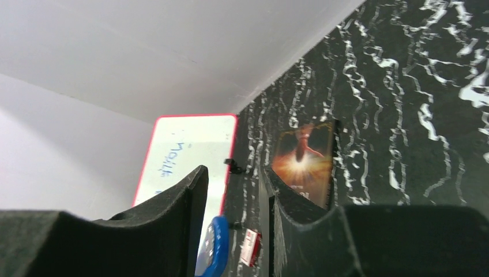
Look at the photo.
Relative to the gripper, how far over to the left or right is the small red-and-white box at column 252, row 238?
Options: right by 1.0 in | left by 1.0 in
Answer: right by 1.0 in
Give me the side offset to the book, measured from the fingertips.
Options: right by 4.7 in | left by 4.7 in
Answer: right by 4.7 in
